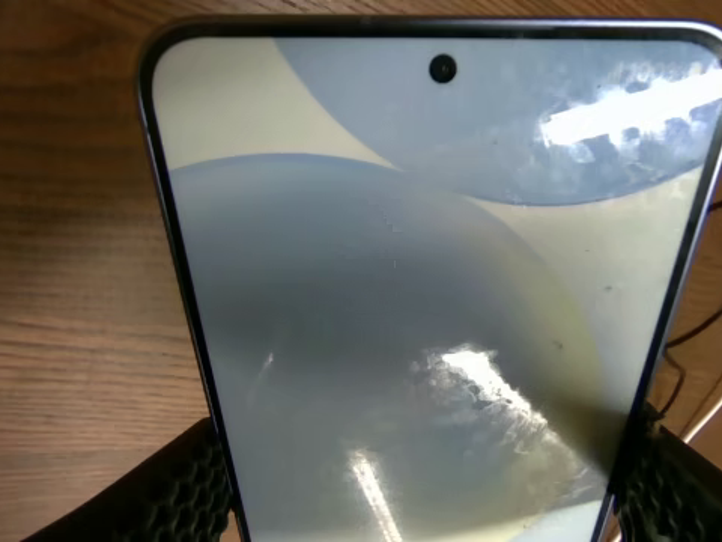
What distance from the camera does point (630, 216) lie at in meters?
0.07

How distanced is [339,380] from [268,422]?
1.6 centimetres

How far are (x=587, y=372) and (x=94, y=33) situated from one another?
19.9cm

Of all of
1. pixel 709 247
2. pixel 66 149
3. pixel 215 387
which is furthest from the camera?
pixel 709 247

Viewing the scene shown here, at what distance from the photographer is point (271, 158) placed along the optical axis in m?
0.07

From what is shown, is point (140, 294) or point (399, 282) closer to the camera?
point (399, 282)

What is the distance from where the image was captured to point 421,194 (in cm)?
6.7

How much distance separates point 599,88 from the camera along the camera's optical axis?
0.06 meters

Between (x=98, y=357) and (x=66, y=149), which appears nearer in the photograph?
(x=66, y=149)

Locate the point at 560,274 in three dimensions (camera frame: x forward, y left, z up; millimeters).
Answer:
(71, -30, -1)

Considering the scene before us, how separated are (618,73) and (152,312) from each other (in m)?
0.22

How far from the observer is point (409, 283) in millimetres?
73

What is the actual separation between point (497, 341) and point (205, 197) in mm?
49

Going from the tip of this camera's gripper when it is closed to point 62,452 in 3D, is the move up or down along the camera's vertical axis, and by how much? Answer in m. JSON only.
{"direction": "down", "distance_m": 0.054}

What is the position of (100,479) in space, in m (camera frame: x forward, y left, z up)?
(0.262, 0.133, -0.107)

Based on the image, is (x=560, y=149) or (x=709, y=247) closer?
(x=560, y=149)

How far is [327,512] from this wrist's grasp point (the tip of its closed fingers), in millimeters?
20

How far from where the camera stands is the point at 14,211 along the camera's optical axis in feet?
0.65

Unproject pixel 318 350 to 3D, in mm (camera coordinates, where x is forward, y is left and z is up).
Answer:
(79, 7, -13)

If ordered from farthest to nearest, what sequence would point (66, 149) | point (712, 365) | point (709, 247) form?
1. point (712, 365)
2. point (709, 247)
3. point (66, 149)

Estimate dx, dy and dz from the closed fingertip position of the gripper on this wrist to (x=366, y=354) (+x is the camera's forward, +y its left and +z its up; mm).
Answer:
(-15, 7, 20)

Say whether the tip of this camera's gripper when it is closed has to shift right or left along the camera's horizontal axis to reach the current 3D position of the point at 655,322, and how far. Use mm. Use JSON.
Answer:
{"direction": "right", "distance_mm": 39}

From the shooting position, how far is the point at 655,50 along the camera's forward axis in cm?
5.7

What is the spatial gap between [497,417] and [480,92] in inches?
2.13

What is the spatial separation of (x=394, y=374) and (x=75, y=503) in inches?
10.14

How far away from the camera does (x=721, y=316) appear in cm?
46.5

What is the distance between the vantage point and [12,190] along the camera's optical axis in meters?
0.20
